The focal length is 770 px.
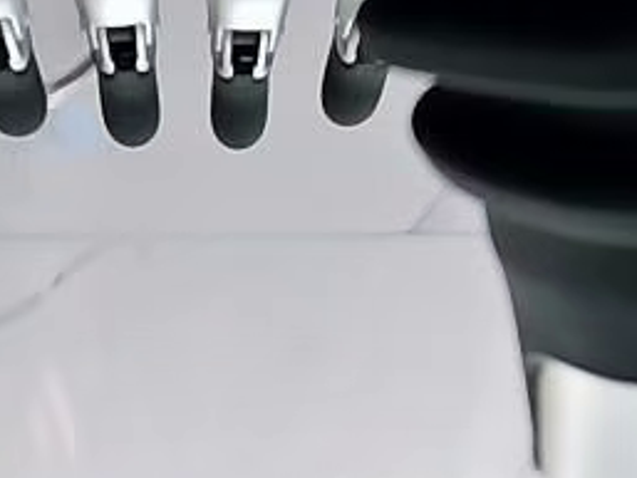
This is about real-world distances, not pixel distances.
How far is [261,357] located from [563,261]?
78.1 centimetres

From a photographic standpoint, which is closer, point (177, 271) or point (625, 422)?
point (625, 422)

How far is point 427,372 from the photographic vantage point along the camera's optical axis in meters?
0.950

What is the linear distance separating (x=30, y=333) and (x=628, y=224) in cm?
73.6

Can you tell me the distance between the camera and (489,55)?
6.9 cm

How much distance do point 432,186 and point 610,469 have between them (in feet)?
2.582

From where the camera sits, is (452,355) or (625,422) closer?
(625,422)

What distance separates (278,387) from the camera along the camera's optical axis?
868 mm

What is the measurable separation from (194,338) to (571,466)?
72.4 centimetres

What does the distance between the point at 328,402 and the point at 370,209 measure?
0.234 metres

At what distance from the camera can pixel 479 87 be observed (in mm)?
75

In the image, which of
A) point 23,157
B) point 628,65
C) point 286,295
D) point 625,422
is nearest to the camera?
point 628,65

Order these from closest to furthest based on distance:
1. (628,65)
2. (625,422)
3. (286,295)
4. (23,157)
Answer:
(628,65) < (625,422) < (23,157) < (286,295)

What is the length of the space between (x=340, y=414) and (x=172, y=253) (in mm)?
299

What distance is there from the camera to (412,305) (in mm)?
915

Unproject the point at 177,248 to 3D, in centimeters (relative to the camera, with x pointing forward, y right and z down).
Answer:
(77.6, -14.8, 1.1)

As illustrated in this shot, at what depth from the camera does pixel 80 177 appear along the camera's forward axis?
0.717 meters

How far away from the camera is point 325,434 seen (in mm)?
912

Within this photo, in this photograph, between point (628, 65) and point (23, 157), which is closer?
point (628, 65)

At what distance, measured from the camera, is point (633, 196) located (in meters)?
0.074

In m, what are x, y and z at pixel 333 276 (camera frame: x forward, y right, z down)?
(0.858, 0.012, 0.043)

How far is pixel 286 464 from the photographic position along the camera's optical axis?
2.957 ft

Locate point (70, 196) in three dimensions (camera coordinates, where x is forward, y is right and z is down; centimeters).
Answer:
(71.8, -23.9, -4.0)
